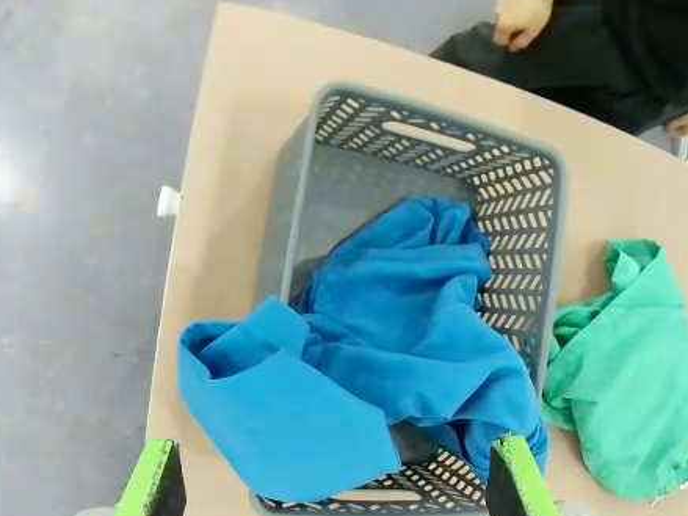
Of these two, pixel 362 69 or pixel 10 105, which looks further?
pixel 10 105

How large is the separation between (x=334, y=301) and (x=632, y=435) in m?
0.381

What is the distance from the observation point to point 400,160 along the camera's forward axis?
1.710 feet

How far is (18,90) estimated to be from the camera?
3.832 ft

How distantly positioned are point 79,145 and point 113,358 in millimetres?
506

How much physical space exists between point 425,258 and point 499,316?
0.084 meters

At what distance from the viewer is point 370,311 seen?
46.8cm

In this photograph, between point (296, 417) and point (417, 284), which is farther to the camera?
point (417, 284)

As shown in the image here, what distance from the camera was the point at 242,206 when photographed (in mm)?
476

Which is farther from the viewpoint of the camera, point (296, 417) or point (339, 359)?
point (339, 359)

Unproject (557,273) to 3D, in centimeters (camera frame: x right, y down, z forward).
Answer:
(17.2, 1.2, 43.7)

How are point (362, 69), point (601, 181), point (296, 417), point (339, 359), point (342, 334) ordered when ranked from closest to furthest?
point (296, 417)
point (339, 359)
point (342, 334)
point (362, 69)
point (601, 181)

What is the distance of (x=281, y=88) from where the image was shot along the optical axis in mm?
490

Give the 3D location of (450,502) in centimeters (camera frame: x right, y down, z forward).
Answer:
(8.8, 19.7, 42.9)

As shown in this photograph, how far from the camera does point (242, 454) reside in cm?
32.4

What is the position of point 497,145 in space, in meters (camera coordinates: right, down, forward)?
(0.124, -0.091, 0.443)

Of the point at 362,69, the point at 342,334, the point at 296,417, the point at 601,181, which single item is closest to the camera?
the point at 296,417

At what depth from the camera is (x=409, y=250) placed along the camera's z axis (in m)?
0.496

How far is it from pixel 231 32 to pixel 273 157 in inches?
4.78

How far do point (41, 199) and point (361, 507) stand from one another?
1109 millimetres

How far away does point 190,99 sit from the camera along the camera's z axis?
1313mm

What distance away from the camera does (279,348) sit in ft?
1.070

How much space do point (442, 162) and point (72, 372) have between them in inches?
41.27
